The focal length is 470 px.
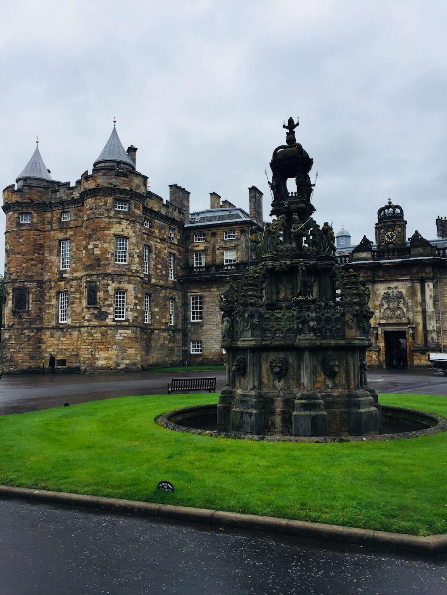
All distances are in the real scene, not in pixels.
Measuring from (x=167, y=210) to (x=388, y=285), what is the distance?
21.9 m

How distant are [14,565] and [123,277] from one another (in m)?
34.1

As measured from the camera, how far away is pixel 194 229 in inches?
1945

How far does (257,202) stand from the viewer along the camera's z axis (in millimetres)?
52219

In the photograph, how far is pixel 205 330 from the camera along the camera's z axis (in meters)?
46.9

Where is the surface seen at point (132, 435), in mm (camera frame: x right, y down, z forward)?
(-2012, 3080, 10492)

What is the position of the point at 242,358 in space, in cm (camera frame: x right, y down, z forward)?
(44, 145, 1130)

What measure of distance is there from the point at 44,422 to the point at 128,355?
25.2 m

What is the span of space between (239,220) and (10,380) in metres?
26.1

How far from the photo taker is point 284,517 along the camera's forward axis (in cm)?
572

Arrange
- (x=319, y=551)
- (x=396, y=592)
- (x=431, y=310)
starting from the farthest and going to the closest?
(x=431, y=310) → (x=319, y=551) → (x=396, y=592)

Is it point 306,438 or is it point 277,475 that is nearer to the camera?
point 277,475

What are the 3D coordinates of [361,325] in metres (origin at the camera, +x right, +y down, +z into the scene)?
(3.15, 0.64, 10.76)

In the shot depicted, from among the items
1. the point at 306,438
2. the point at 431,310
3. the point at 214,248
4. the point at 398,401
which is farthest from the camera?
the point at 214,248

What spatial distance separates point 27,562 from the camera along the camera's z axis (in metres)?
5.00

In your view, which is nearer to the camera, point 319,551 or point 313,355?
point 319,551

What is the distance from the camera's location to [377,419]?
426 inches

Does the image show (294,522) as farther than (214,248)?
No

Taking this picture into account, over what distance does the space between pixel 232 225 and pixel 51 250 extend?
57.6 feet

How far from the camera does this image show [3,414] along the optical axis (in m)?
14.6

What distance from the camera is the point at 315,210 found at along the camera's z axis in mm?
12914

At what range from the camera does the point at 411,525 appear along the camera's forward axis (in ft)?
17.5

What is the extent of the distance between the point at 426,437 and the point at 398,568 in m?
5.31
